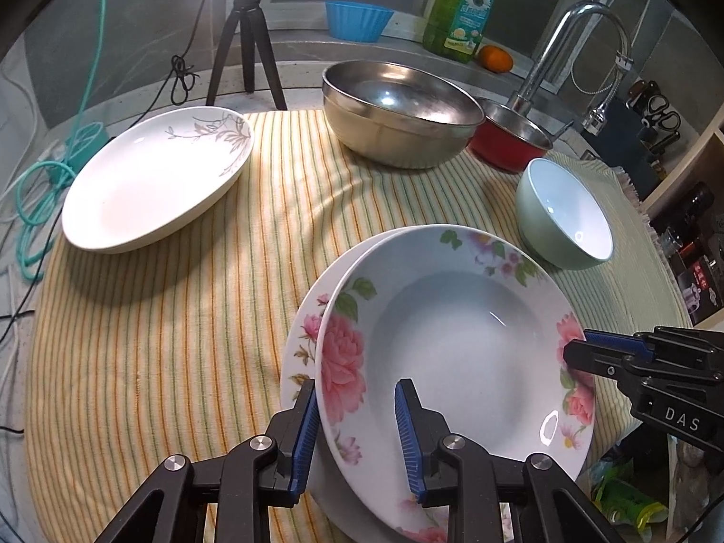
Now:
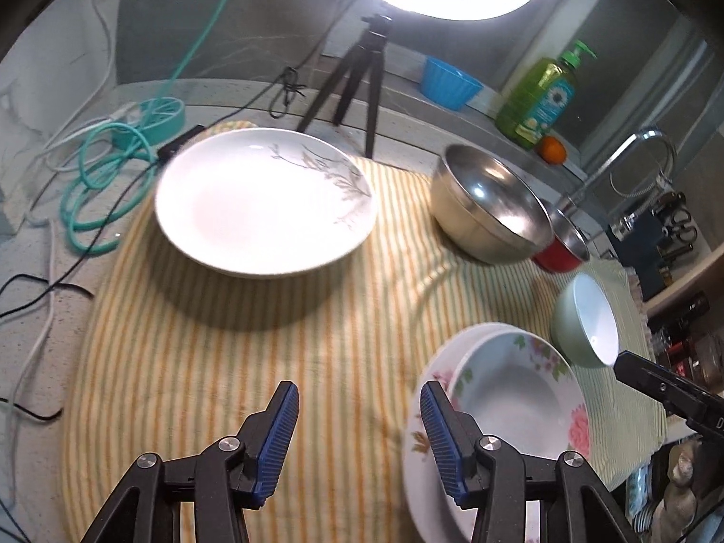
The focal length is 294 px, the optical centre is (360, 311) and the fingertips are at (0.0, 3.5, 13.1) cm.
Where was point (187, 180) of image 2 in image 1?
[90, 187]
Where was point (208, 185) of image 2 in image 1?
[110, 184]
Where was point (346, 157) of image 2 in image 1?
[232, 112]
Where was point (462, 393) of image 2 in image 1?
[356, 312]
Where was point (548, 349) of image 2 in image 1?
[501, 246]
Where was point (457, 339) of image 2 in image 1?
[353, 251]
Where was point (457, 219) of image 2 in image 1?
[356, 130]
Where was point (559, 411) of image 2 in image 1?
[538, 326]
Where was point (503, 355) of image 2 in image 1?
[429, 260]
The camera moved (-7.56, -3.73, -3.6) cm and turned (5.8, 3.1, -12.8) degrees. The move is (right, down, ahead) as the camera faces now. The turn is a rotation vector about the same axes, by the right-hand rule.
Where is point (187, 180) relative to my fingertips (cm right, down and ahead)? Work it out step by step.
Match in image 1: (90, 187)
Lens distortion: too large to triangulate
Depth ≈ 19.4 cm
Right of the camera ≈ -14.3 cm
Down from the camera ≈ -10.8 cm
Offset = (right, down, depth) − fingertips = (-14.3, -10.8, 19.4) − (0.0, 3.5, 13.1) = (-14.3, -14.3, 6.3) cm
Between the fingers? no
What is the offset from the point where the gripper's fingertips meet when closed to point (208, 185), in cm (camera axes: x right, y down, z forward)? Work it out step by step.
Match in image 1: (110, 184)
Lens distortion: too large to triangulate
Depth ≈ 21.1 cm
Right of the camera ≈ -13.0 cm
Down from the camera ≈ -10.9 cm
Offset = (right, down, depth) − fingertips = (-13.0, -10.9, 21.1) − (0.0, 3.5, 13.1) = (-13.0, -14.4, 8.0) cm
Between the fingers? no
